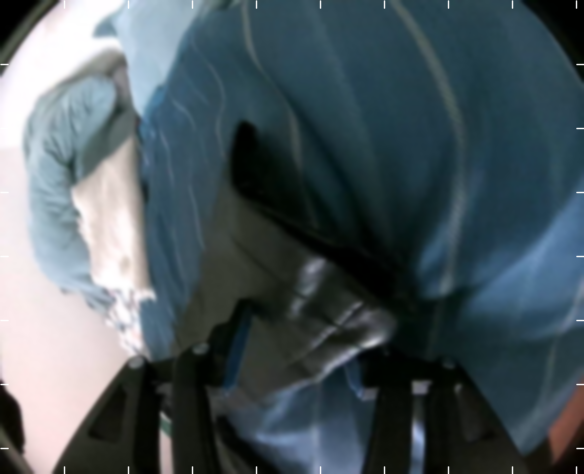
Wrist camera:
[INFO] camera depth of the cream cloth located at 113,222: 269 mm
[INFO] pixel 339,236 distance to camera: 104 mm
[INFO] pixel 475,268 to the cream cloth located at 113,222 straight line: 412 mm
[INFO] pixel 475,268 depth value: 68 mm
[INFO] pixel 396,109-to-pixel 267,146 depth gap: 47 mm
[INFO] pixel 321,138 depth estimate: 100 mm
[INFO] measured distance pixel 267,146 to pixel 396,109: 75 mm
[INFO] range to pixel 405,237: 85 mm
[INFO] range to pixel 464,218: 67 mm
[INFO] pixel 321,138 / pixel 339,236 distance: 49 mm
